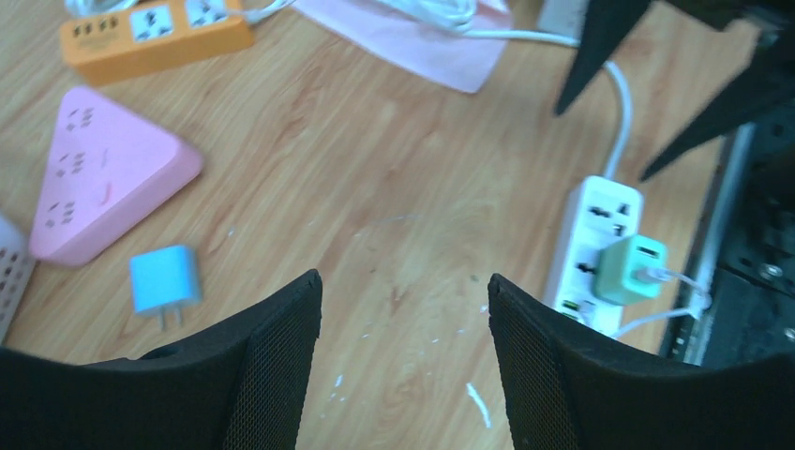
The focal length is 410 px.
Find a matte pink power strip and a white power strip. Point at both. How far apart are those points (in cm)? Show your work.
Matte pink power strip: pixel (123, 164), depth ≈ 30.7 cm
White power strip: pixel (606, 203), depth ≈ 32.5 cm
Gap across the image ≈ 37.8 cm
Depth gap = 32.5 − 30.7 = 1.8 cm
Total distance = √(gap across the image² + depth gap²) = √(37.8² + 1.8²) = 37.8 cm
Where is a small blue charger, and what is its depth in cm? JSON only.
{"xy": [164, 272], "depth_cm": 29.6}
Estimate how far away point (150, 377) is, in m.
0.051
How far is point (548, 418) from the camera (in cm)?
8.5
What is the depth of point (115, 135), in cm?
31.6
